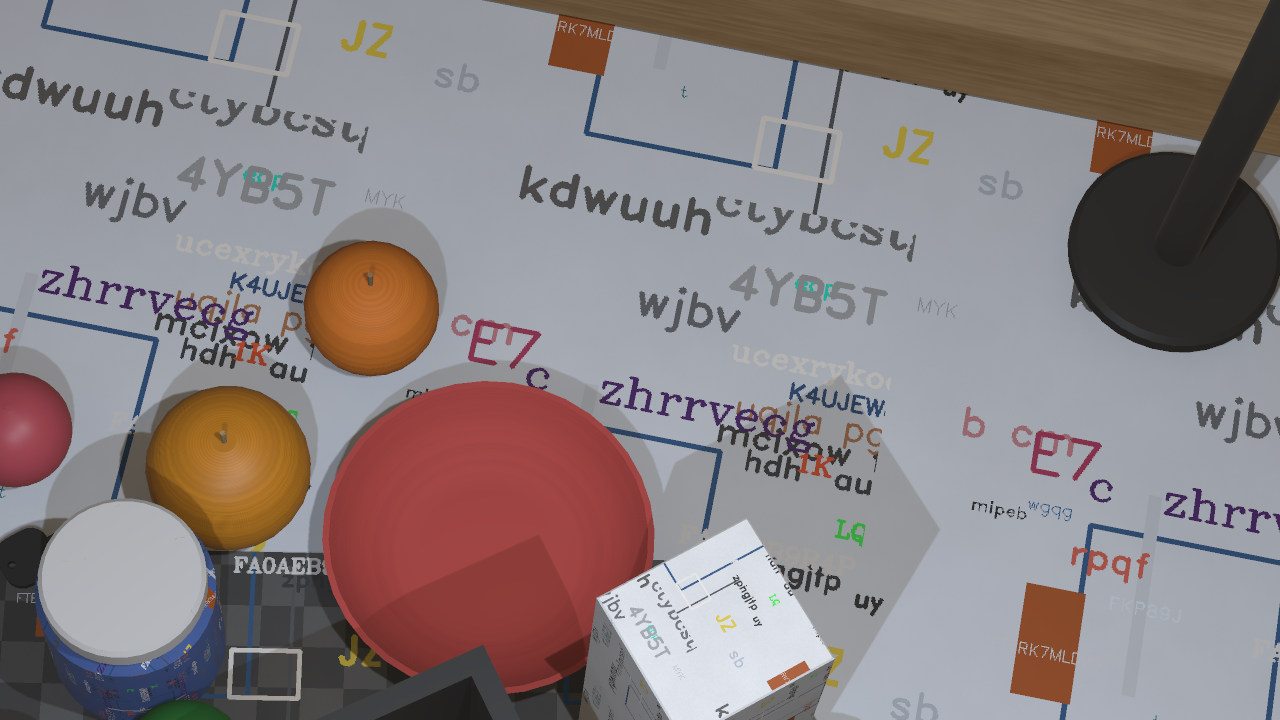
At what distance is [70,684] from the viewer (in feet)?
4.961

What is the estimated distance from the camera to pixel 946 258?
5.427 ft

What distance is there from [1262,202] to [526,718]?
0.449 metres

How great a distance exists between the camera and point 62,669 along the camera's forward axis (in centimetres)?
149.9

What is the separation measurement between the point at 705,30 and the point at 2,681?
1.042 m

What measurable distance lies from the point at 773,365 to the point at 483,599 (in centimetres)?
18.6

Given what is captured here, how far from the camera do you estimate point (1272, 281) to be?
1644 millimetres

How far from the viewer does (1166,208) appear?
1656 millimetres

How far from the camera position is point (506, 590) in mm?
1570

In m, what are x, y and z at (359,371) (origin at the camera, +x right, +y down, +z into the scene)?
(-0.132, 0.005, 1.584)

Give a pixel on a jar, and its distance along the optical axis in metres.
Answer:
(130, 608), 1.456 metres

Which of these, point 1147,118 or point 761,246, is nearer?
point 761,246

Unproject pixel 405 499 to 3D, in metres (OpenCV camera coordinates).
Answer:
(-0.111, 0.066, 1.582)

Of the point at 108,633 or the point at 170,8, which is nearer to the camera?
the point at 108,633

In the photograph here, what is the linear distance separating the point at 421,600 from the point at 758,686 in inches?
9.98

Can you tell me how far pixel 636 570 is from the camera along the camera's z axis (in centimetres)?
155.5

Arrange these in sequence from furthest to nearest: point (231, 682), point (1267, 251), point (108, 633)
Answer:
point (1267, 251)
point (231, 682)
point (108, 633)

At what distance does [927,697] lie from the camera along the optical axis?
1568 millimetres
